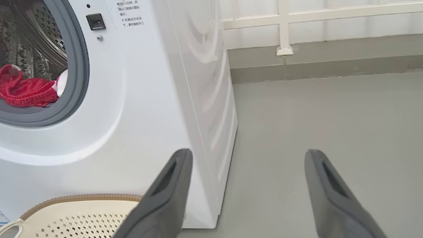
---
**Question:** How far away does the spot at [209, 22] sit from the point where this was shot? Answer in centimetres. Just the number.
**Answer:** 67.8

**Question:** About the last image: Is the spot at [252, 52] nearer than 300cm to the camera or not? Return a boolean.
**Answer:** True

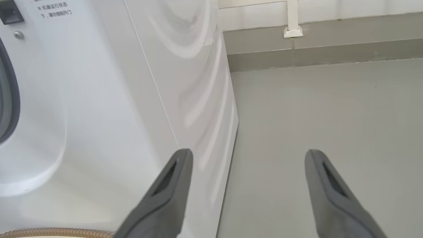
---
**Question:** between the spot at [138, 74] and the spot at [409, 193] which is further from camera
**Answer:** spot at [409, 193]

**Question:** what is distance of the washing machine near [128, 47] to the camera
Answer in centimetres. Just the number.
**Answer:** 29.8

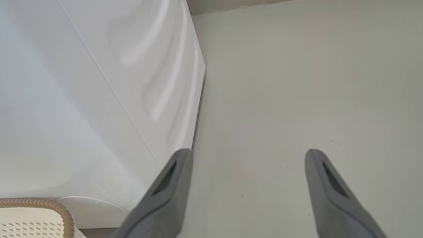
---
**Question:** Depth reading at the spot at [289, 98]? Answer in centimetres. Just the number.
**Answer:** 65.2

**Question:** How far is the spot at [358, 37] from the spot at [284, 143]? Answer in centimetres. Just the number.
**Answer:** 42.3

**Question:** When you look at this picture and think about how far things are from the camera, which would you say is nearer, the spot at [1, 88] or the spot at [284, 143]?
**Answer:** spot at [1, 88]

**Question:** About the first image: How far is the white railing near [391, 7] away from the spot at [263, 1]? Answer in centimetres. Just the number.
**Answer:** 55.3

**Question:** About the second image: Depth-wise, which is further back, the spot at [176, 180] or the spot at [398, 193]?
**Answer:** spot at [398, 193]

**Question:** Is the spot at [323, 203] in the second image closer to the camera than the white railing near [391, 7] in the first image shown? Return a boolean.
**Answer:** True

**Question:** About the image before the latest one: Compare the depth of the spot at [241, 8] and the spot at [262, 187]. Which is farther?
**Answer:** spot at [241, 8]

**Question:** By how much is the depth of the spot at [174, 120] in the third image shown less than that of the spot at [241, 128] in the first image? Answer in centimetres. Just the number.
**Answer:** 48.9

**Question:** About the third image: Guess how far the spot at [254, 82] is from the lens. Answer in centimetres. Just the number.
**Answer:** 72.2

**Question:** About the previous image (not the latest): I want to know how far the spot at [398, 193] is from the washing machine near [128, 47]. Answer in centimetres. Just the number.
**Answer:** 58.4

